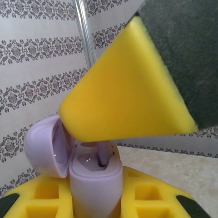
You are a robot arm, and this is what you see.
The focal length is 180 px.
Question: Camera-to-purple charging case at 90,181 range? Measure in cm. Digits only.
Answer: 5.8

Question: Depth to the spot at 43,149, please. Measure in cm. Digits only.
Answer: 5.9

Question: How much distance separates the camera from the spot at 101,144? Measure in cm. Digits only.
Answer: 7.0

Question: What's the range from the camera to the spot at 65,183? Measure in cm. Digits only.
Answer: 6.7

